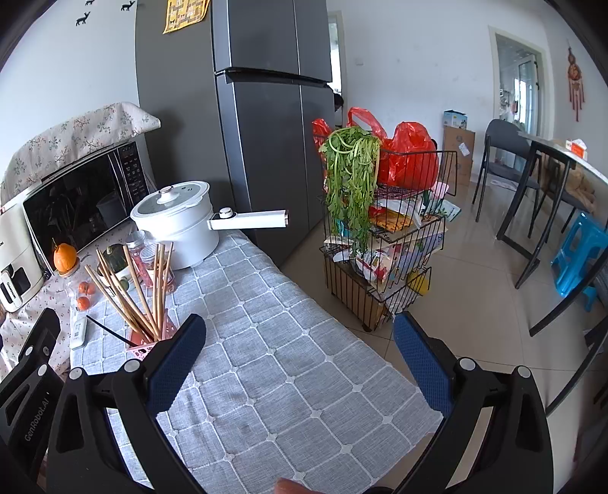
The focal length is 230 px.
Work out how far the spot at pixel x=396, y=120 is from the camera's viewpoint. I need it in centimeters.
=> 214.9
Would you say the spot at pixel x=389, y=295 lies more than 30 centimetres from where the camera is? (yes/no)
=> Yes.
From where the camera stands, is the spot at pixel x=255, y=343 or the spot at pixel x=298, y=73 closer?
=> spot at pixel x=255, y=343
